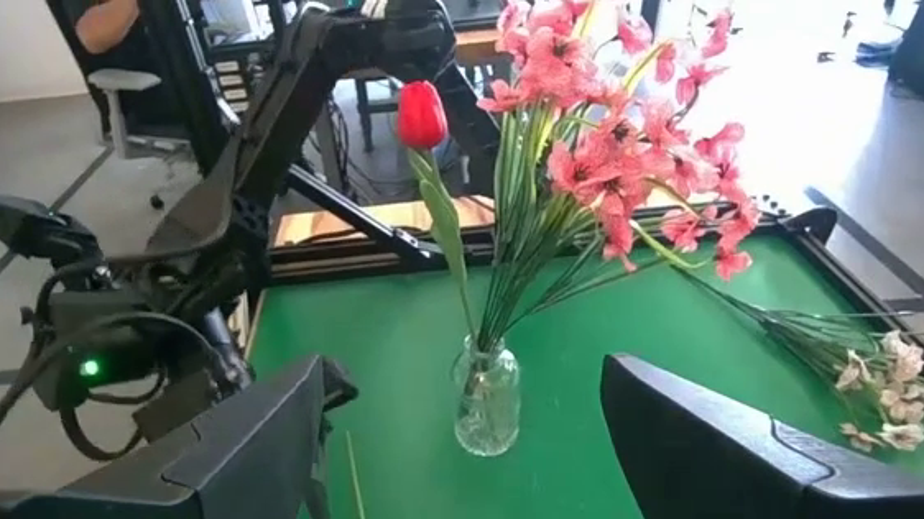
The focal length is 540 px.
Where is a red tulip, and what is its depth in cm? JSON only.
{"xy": [421, 114], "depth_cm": 37.3}
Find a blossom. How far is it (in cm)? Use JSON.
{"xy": [905, 436], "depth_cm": 46.4}
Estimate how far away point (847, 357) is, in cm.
52.7
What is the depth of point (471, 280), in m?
0.720
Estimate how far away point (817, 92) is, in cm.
309.0
